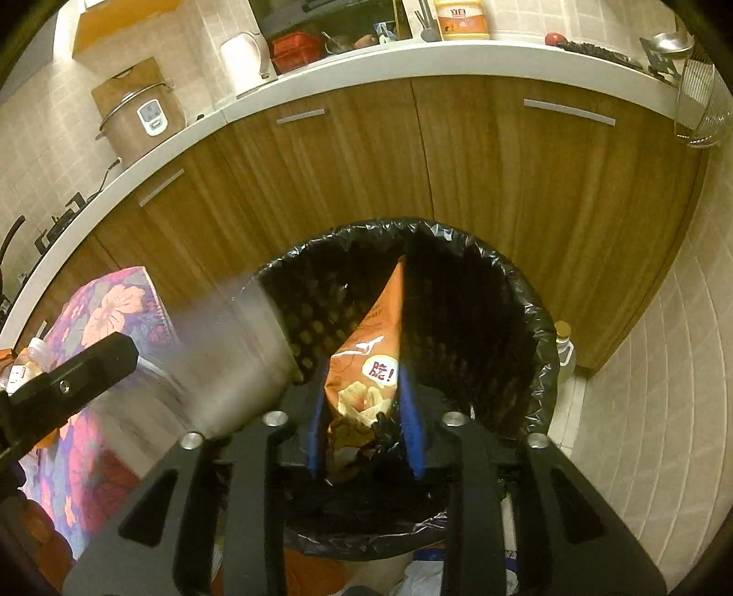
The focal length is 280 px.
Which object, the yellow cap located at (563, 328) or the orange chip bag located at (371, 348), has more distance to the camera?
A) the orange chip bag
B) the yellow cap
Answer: B)
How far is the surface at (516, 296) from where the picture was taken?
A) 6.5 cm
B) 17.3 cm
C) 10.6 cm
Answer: B)
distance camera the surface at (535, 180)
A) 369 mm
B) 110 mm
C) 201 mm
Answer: A)
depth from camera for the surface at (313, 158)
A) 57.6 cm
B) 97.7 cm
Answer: A)
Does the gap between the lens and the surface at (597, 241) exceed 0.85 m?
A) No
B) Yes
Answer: A)
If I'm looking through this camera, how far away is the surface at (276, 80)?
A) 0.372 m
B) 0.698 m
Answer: B)
